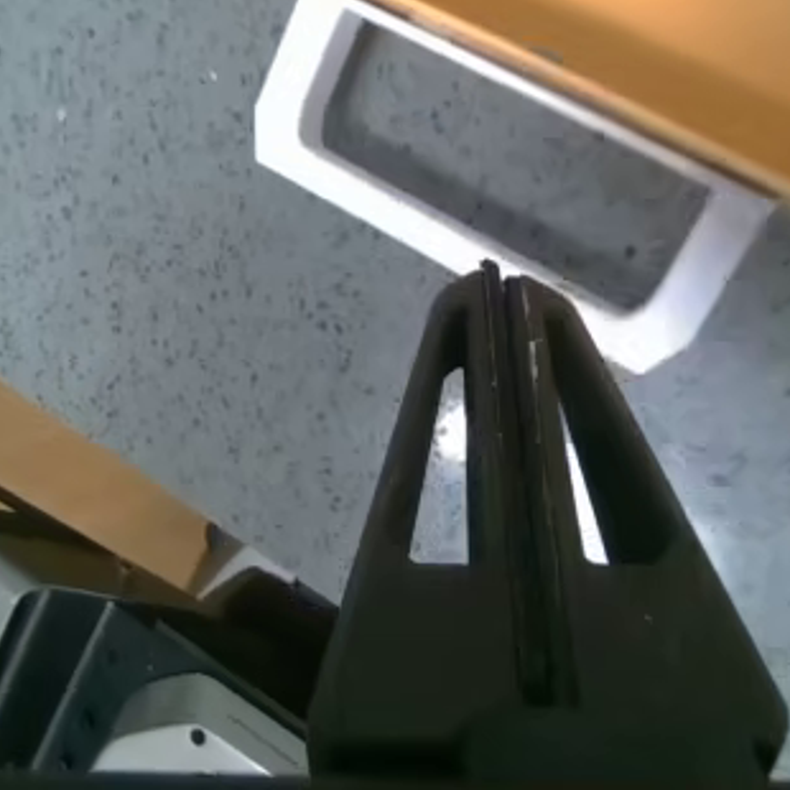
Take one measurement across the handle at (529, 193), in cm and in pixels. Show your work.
Actual span ≈ 14.5 cm
Edge pixels: (276, 57), (716, 294)
Span in pixels = sqrt((716 - 276)^2 + (294 - 57)^2) = 500 px
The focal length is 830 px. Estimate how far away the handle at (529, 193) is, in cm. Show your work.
Depth = focal length * actual span / span in pixels = 830 * 14.5 / 500 = 24.1 cm
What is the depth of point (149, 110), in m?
0.30
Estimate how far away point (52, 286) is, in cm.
32.3
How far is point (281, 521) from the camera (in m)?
0.30
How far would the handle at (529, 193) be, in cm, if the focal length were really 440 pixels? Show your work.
Depth = focal length * actual span / span in pixels = 440 * 14.5 / 500 = 12.8 cm
